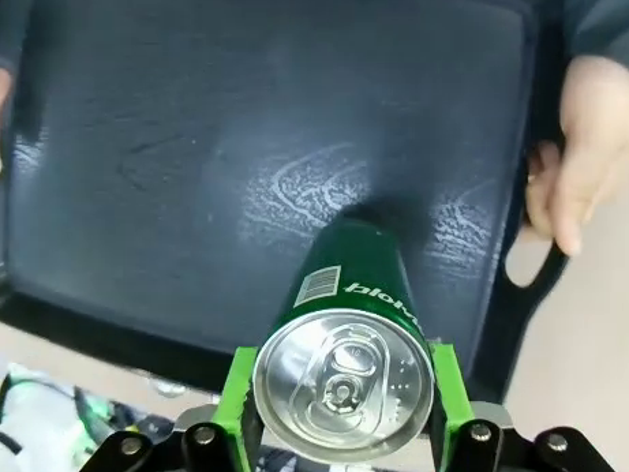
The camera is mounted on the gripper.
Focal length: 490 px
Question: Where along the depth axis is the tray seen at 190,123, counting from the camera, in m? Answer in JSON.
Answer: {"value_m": 0.304}

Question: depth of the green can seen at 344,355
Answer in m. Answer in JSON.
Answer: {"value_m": 0.117}

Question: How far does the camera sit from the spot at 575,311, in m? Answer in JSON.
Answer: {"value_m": 0.517}

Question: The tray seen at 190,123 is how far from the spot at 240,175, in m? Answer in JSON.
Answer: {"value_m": 0.047}

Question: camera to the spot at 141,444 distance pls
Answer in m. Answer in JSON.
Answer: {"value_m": 0.096}

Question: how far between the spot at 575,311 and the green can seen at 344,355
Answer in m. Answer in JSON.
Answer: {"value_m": 0.499}

